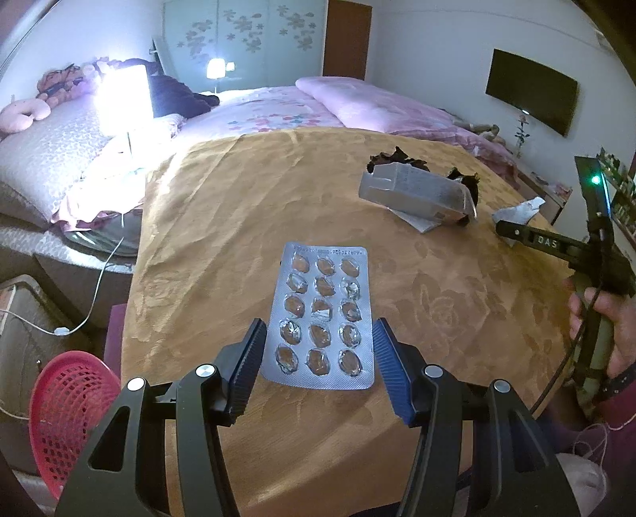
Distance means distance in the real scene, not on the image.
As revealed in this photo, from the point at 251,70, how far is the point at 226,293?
11.895 feet

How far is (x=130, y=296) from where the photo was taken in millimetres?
147

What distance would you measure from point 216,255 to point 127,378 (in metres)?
0.11

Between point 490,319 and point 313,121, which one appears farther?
point 313,121

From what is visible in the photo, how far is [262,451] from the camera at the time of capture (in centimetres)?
9.4

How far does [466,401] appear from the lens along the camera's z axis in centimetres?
6.3

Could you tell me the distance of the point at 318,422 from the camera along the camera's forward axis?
108 mm

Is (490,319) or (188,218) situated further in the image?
(188,218)

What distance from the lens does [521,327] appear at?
0.508 ft

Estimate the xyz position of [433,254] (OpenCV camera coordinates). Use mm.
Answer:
(104, -9, 203)

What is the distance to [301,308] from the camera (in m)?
0.13

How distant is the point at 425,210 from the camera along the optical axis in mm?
224

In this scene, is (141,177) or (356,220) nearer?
(356,220)

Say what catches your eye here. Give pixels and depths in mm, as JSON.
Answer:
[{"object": "blister pack", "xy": [323, 318], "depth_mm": 130}]

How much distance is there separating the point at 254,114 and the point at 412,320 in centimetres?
119.6

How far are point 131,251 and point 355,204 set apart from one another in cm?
64.8

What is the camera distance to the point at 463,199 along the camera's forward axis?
207 mm

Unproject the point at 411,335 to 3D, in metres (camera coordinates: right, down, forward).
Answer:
(0.061, 0.046, 0.148)
